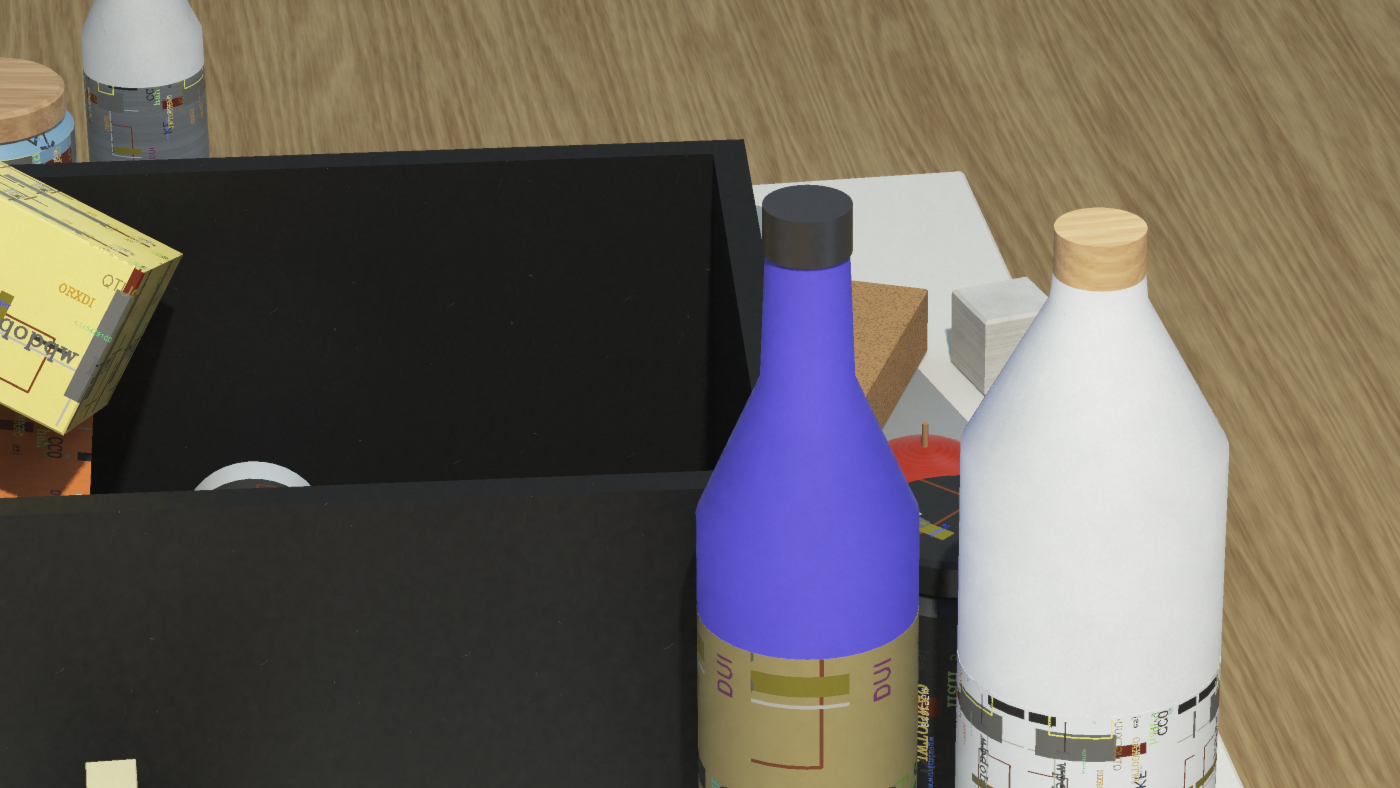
Which of these two is further from the camera: the point at (122, 456), the bottle at (807, 543)? Answer in a sentence.
=> The point at (122, 456) is the farther one.
Which would the camera see as farther away: the point at (134, 531) or the point at (926, 356)? Answer in a sentence.
=> The point at (926, 356) is the farther one.
Find the distance between the point at (46, 335) and the camera. Measure in m. Tell me briefly.
=> About 1.83 m from the camera.
Range to the point at (523, 351) in m? Tell me briefly.
=> 2.07 m.
Any idea how far the point at (46, 335) is from the bottle at (807, 543) in m? Answer in a sentence.
=> I'd say 0.31 m.
what depth is the point at (589, 296) at
Measure in m. Answer in a sentence.
=> I'd say 2.06 m.
i need the depth for the point at (140, 149)
Measure in m. Tell me briefly.
=> Depth: 2.30 m.
